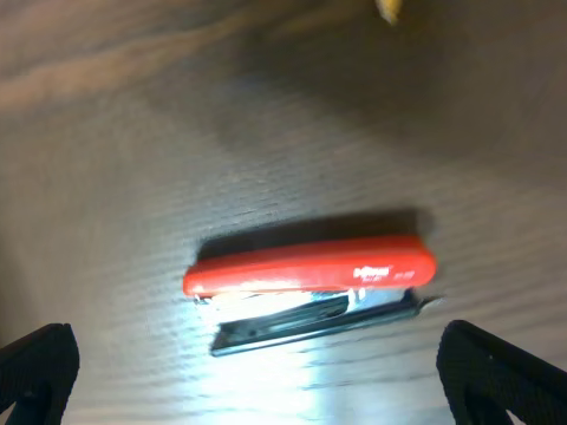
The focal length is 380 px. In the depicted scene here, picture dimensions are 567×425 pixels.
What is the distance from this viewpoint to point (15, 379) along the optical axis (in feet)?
0.23

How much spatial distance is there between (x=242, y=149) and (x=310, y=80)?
0.04 m

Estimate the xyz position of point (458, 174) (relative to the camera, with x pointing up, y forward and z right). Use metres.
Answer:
(0.016, 0.163, 0.072)

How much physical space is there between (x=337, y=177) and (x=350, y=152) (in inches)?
0.46

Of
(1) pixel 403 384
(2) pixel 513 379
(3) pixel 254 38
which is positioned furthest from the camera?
(1) pixel 403 384

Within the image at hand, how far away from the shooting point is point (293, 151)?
16.5 cm

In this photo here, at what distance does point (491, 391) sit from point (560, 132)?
4.88 inches

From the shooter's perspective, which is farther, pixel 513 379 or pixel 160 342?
pixel 160 342

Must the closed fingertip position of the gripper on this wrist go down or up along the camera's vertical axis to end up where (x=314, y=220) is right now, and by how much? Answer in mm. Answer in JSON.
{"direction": "up", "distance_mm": 31}

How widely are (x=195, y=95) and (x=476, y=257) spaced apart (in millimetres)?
139

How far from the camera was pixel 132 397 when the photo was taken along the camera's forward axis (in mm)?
198

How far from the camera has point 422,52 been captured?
0.505 feet

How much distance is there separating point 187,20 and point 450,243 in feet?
0.48

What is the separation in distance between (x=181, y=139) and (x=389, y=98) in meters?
0.09

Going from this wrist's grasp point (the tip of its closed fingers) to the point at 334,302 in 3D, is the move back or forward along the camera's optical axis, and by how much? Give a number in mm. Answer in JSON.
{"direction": "forward", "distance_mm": 72}

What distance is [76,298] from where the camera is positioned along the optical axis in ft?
0.62

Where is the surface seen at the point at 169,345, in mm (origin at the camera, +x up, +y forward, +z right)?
(-67, 190, -58)

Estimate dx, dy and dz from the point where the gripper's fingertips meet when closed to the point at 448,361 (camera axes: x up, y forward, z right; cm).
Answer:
(-0.1, -0.1, 4.6)

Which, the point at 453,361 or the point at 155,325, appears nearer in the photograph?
the point at 453,361

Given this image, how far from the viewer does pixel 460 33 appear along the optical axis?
0.15 metres

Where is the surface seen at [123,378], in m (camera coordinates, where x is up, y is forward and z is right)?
(-0.087, 0.196, -0.084)

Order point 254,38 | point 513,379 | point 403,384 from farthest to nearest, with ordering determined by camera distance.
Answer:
point 403,384 → point 254,38 → point 513,379

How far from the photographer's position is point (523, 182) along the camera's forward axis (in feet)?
0.53

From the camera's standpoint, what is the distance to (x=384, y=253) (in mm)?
153

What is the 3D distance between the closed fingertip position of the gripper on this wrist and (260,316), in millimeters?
85

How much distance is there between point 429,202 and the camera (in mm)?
166
